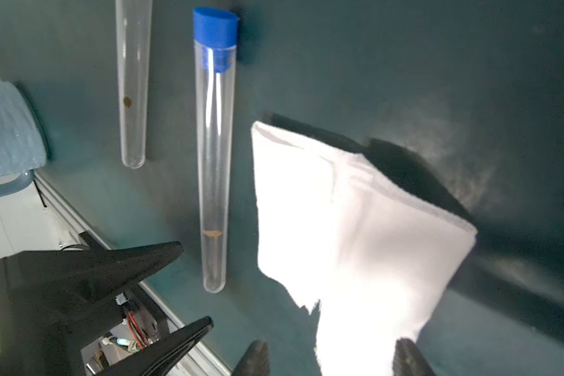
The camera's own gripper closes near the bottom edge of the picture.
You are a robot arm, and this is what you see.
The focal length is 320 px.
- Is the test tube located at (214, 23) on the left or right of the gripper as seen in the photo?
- Left.
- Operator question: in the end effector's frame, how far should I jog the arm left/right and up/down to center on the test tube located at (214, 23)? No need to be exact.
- Left 4 cm, then up 8 cm.
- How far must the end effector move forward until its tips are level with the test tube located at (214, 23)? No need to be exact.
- Approx. 7 cm.
